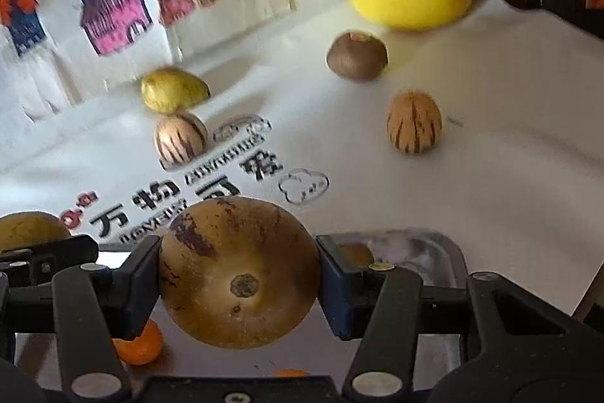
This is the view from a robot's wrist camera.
[request] Which of the orange seen at [137, 351] or the round brown-blotched fruit seen at [240, 267] survives longer if the picture is cropped upward from its bottom?
[reply] The round brown-blotched fruit
[request] Pushing the orange seen at [137, 351] from its left side in the image, would it travel toward the edge or the middle of the photo?
[reply] The middle
[request] If the image were flipped left-to-right, on which side of the orange seen at [137, 351] would the round brown-blotched fruit seen at [240, 267] be, right or left?
[reply] Left
[request] Would it be a mistake to say the round brown-blotched fruit seen at [240, 267] is farther from the camera than the orange seen at [137, 351]?
[reply] Yes
[request] Which image direction, left or right, takes a centred tool toward the metal tray seen at [432, 255]?
[reply] Right
